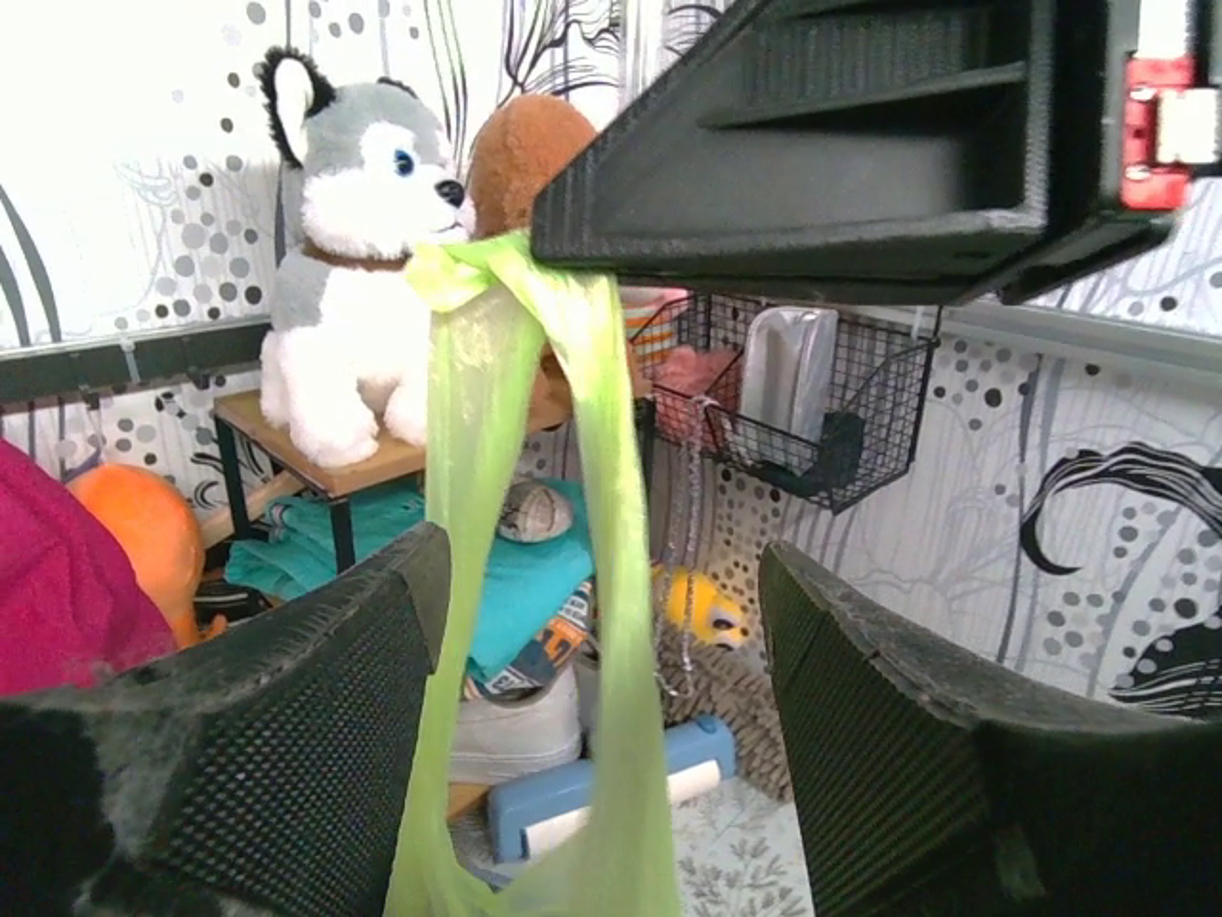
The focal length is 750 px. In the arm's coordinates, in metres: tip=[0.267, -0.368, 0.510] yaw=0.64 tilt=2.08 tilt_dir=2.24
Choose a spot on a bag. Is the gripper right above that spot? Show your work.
Bag: pixel (493, 304)
Going straight down, the gripper lands at: (602, 547)
Error right in the image: about -0.023 m
Error up in the image: about -0.001 m
Image right, in the arm's axes = (cos(yaw), sin(yaw)) = (cos(0.64), sin(0.64)) = (0.802, 0.597)
Image up, in the arm's axes = (-sin(yaw), cos(yaw)) = (-0.597, 0.802)
Move = error right * image right + error up * image up = -0.023 * (0.802, 0.597) + (-0.001) * (-0.597, 0.802) = (-0.018, -0.015) m
New position = tip + move = (0.267, -0.368) + (-0.018, -0.015) = (0.249, -0.383) m
Length of the move = sqrt((-0.018)^2 + (-0.015)^2) = 0.023 m
Lined up (within 0.02 m)? 0.023 >= 0.02, so no
